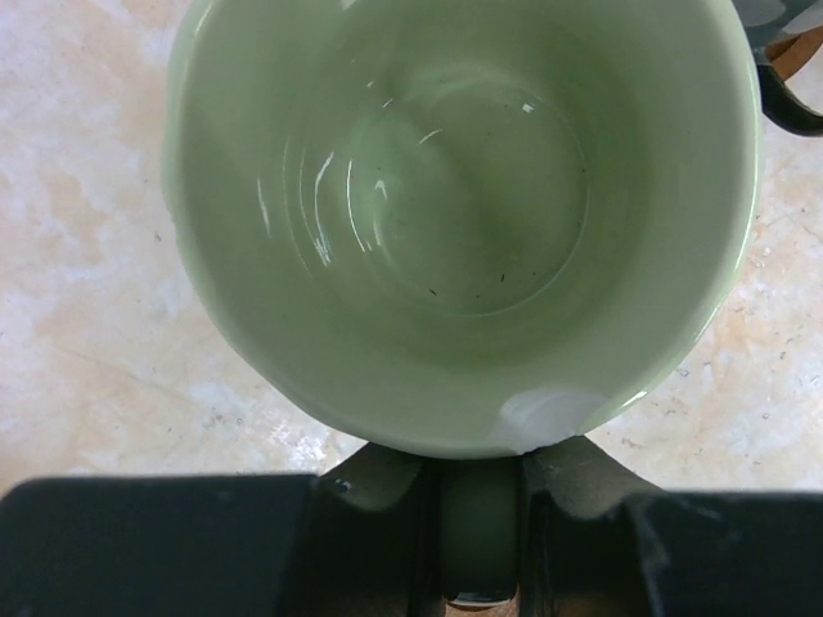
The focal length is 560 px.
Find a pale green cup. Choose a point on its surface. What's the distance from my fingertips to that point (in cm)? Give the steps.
Where the fingertips would meet: pixel (482, 381), depth ≈ 14.9 cm
Pale green cup: pixel (459, 167), depth ≈ 15.7 cm
Forward = object depth - fingertip depth = 15.7 - 14.9 = 0.8 cm
Right of the fingertips ≈ -0.6 cm
Down from the fingertips ≈ -5.9 cm
Total distance = sqrt(forward^2 + right^2 + down^2) = sqrt(0.8^2 + (-0.6)^2 + (-5.9)^2) = 6.0 cm
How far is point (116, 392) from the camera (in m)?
0.23
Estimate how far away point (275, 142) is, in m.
0.11
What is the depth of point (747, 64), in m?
0.08
